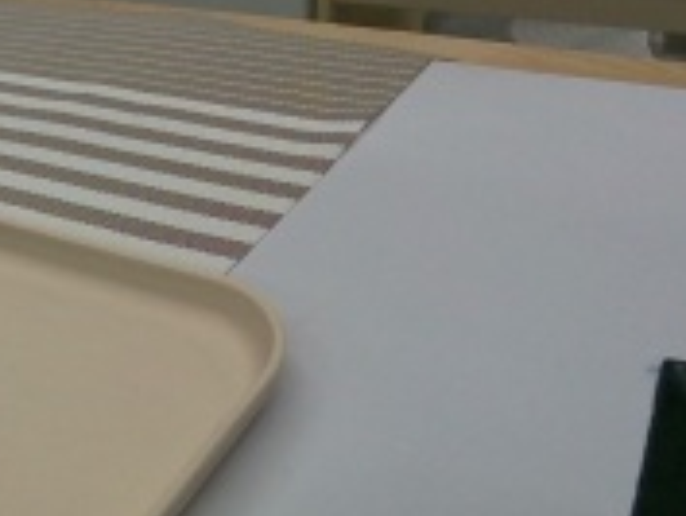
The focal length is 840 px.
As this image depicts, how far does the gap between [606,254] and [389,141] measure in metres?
0.102

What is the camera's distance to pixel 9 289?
0.251m

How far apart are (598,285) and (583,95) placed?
0.150 m

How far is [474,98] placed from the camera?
1.279ft

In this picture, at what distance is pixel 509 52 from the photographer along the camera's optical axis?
0.496 metres

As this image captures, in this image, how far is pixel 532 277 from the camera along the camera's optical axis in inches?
10.75

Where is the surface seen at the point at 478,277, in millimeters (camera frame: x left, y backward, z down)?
(-40, -272, 7)

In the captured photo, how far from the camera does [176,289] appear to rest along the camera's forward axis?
24.4 centimetres

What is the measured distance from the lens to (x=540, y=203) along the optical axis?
31.3cm

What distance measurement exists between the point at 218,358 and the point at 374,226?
0.090m

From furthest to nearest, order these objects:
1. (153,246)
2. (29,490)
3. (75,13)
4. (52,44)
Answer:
(75,13) > (52,44) > (153,246) > (29,490)

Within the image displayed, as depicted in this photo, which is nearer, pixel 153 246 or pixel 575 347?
pixel 575 347

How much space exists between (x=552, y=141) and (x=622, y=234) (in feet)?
0.233

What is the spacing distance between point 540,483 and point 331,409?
5.2 cm

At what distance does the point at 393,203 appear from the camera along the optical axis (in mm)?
308

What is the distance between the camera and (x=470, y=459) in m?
0.205

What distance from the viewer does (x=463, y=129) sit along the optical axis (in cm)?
36.1

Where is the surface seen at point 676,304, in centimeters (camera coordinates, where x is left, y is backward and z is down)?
(-9.4, -26.3, 1.4)

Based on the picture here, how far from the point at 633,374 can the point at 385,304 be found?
0.068 meters

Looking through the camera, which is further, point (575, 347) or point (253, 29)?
point (253, 29)

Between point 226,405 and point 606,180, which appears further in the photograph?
point 606,180

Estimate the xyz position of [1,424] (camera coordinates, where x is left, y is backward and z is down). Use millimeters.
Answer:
(86, -200, 42)

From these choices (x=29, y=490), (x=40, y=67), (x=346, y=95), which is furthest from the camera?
(x=40, y=67)
